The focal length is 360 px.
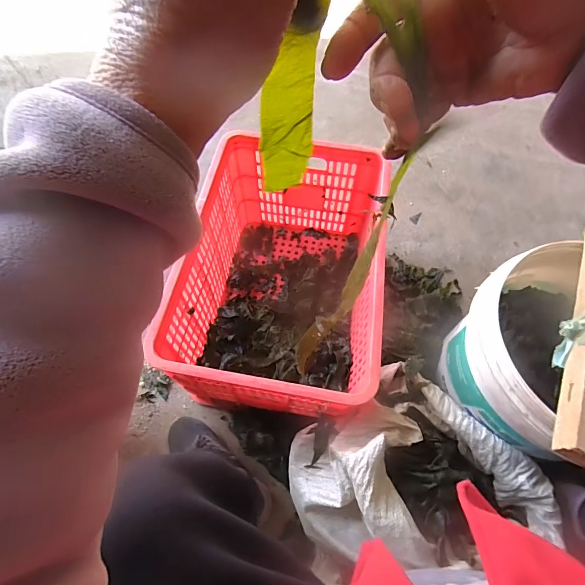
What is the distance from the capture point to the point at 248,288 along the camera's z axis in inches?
35.46

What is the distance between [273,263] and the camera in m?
0.918

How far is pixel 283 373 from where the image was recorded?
0.718m

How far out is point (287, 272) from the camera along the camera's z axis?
91.5 centimetres

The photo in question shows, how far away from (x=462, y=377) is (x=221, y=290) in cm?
54.7

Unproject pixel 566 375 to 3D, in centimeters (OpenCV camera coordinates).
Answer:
(33.3, 10.1, 43.2)

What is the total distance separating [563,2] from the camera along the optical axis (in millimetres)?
131

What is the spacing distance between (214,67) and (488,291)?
51.1cm

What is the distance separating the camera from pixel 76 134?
3.77 inches

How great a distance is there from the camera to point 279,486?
0.706 meters

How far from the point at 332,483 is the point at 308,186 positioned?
62.5cm

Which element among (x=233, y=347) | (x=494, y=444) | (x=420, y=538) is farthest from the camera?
(x=233, y=347)

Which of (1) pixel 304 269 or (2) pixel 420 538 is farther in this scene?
(1) pixel 304 269

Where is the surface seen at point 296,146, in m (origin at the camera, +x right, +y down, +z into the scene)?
(0.002, -0.088, 0.213)

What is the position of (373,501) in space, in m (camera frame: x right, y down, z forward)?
(0.110, 0.283, 0.480)

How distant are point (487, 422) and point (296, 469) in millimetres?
324

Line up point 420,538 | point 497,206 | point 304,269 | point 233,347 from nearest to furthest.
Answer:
point 420,538
point 233,347
point 304,269
point 497,206

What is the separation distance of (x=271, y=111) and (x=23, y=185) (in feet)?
0.442

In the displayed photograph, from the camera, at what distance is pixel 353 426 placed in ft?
1.834

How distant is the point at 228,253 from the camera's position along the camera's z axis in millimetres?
879

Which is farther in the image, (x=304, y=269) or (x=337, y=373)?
(x=304, y=269)

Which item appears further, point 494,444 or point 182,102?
point 494,444

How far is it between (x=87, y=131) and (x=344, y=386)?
675 millimetres
